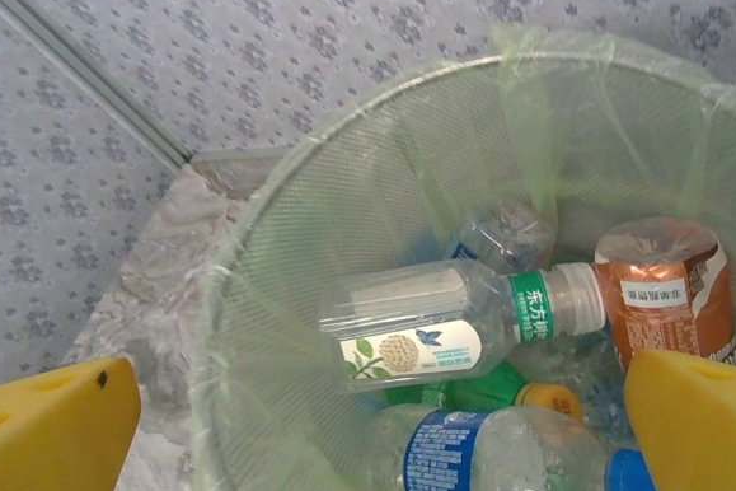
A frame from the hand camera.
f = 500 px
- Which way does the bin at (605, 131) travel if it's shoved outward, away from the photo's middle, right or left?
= right
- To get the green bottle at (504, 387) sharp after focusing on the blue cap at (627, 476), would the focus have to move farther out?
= yes
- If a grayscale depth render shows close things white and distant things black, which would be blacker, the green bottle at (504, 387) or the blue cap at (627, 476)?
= the green bottle
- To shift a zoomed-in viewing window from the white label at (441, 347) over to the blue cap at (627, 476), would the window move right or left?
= right
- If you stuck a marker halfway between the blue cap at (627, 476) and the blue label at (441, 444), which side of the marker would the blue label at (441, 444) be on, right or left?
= left
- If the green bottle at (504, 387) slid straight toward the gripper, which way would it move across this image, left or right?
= left
